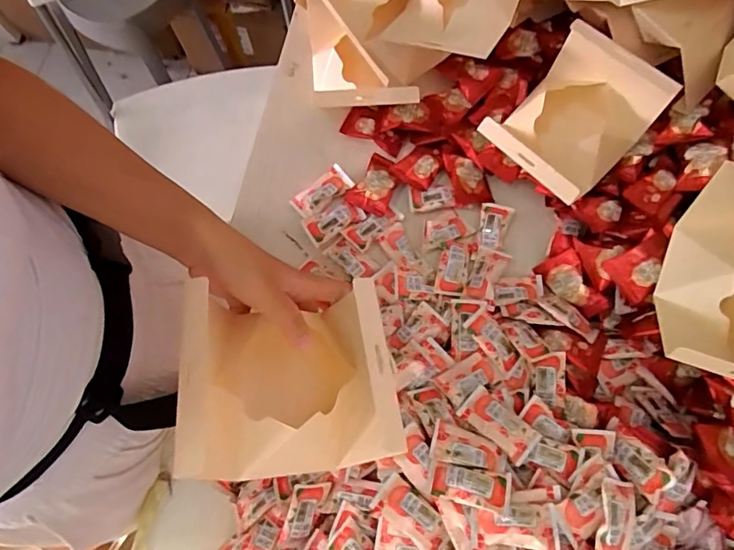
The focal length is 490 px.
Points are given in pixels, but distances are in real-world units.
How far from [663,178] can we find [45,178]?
57.6 centimetres

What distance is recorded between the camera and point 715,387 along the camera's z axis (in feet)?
1.552

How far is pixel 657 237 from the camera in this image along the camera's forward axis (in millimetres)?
520

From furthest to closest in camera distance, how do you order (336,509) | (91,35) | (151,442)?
(91,35)
(336,509)
(151,442)

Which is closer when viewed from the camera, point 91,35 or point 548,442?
point 548,442

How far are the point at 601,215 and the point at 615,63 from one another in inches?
6.19

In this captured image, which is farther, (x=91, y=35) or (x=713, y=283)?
(x=91, y=35)

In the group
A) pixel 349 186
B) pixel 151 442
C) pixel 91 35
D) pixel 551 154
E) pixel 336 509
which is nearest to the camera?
pixel 151 442

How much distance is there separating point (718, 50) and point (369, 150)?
39.5 centimetres

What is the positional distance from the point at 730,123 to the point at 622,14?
173 millimetres

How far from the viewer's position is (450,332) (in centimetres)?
54.8

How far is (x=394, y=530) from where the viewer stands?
451 mm

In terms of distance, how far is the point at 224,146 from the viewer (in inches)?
36.14

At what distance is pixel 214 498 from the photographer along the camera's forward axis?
531 mm

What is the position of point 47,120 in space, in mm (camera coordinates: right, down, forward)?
(-214, -104, 330)

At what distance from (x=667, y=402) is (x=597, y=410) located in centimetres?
8.6

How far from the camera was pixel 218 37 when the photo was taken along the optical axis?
1244 mm

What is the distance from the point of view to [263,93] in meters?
0.898

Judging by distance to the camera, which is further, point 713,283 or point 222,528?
point 222,528

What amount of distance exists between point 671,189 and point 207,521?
60.6 cm

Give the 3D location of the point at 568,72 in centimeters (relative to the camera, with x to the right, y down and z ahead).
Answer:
(22.4, -22.7, 54.9)

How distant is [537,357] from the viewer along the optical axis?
517 millimetres

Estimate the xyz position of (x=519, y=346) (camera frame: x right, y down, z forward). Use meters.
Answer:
(0.162, 0.076, 0.523)
